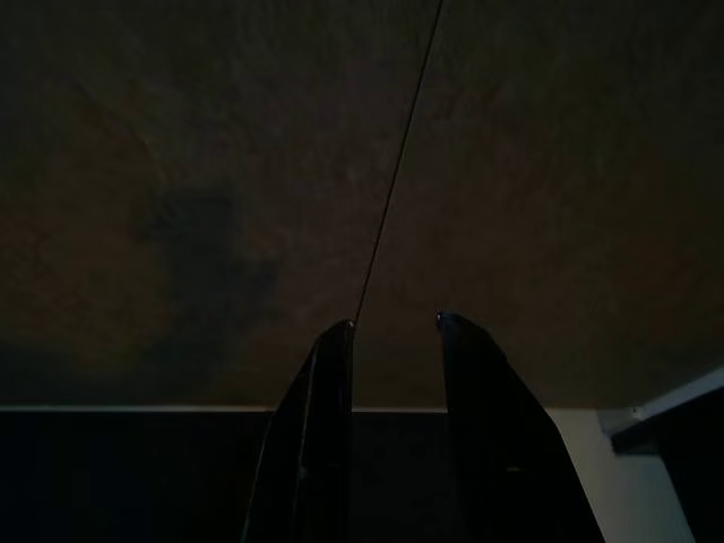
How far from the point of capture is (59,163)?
27.7 centimetres

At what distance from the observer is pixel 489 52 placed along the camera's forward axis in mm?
234

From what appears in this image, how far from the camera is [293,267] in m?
0.379

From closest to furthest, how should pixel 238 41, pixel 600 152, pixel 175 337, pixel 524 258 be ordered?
pixel 238 41, pixel 600 152, pixel 524 258, pixel 175 337

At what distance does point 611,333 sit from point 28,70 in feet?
1.852

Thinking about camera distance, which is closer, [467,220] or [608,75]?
[608,75]

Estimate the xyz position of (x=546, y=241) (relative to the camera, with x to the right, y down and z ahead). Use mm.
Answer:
(151, -13, 367)

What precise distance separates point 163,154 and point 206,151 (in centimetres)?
2.7

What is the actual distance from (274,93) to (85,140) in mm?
119

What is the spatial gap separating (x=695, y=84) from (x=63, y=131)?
36.2cm

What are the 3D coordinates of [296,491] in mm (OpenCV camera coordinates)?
(-9, 33, 62)

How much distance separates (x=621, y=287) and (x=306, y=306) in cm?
30.4

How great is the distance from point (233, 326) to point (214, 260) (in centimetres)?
11.4

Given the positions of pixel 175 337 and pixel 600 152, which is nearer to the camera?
pixel 600 152

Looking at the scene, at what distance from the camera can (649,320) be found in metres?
0.494

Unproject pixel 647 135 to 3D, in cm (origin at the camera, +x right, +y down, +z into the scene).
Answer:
(18.2, -7.7, 28.5)

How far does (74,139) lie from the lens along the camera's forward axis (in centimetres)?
26.3

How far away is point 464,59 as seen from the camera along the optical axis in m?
0.236

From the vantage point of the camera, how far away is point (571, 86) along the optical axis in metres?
0.253

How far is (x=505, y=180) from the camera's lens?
0.309 meters

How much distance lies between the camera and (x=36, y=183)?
0.947 feet

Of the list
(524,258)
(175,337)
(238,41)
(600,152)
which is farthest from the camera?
(175,337)

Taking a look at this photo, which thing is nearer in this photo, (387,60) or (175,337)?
(387,60)
